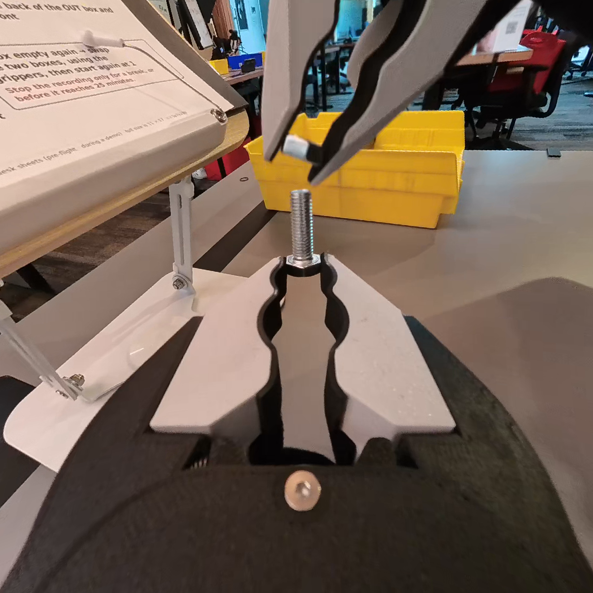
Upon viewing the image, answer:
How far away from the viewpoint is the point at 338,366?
7.7cm

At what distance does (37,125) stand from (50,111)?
0.014 m

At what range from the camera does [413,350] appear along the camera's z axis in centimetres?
8.1

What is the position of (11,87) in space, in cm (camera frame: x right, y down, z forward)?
(-14.8, -11.0, 15.4)

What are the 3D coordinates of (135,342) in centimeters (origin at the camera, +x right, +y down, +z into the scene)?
(-15.2, 4.3, 28.4)

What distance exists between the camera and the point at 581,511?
16.2 centimetres

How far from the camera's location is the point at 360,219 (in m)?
0.423

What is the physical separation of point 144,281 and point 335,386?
14.47 inches

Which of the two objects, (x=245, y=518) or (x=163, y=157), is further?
(x=163, y=157)

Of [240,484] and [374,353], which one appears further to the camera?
[374,353]

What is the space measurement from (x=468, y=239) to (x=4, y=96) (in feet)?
1.398

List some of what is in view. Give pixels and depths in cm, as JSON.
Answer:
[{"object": "printed instruction sheet", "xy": [52, 73], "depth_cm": 17.0}, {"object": "small silver hex nut", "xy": [297, 148], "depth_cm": 11.4}, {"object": "grey desk", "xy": [521, 242], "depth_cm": 34.6}, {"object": "yellow plastic bin", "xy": [390, 182], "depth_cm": 36.3}, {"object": "silver threaded bolt", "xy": [301, 223], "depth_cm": 12.5}]

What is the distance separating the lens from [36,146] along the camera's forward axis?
14.7 centimetres

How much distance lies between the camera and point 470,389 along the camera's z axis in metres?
0.070

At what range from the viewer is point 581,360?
0.743 ft

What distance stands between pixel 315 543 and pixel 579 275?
389mm

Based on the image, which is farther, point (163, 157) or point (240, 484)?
point (163, 157)

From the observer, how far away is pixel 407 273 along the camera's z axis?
0.329 metres
